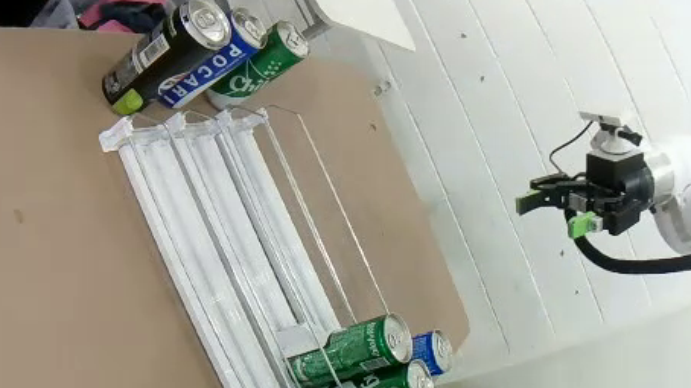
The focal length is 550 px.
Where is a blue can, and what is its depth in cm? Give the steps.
Location: (433, 347)
Opposite edges: (426, 333), (439, 374)
Span in the image = sqrt((439 - 426)^2 + (374 - 333)^2) = 43 px
Physical span ≈ 4.7 cm
Distance = focal length * physical span / span in the image = 550 * 4.7 / 43 = 60.1 cm
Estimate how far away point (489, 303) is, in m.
2.05
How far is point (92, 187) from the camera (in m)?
0.45
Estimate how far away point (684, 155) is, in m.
0.67
